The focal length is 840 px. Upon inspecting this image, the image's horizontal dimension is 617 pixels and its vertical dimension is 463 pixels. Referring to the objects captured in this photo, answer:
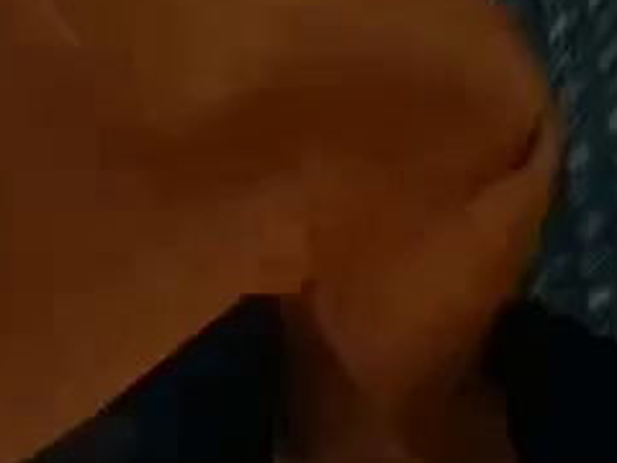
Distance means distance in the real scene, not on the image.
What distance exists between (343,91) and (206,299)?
0.04m

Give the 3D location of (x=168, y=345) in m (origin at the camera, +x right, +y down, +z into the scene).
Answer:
(-0.020, 0.016, 0.121)

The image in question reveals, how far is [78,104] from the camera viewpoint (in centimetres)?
12.6

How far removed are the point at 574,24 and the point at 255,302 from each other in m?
0.06

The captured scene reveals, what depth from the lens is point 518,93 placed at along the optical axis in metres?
0.10

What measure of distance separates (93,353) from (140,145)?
0.03 meters

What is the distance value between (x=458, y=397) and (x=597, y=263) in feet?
0.10

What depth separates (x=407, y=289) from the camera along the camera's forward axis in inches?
4.00

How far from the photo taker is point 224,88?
113 mm

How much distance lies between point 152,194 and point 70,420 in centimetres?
3.7

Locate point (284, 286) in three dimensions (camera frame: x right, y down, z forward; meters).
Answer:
(-0.003, 0.007, 0.110)

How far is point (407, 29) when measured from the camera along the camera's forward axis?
0.342 feet

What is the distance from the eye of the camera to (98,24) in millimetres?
124

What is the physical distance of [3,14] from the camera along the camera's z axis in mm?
130

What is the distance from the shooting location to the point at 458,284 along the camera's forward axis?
10.0 cm

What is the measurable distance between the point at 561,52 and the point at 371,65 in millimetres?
35

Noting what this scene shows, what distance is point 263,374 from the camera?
89mm

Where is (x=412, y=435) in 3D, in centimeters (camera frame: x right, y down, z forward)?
(1.2, 2.4, 10.1)
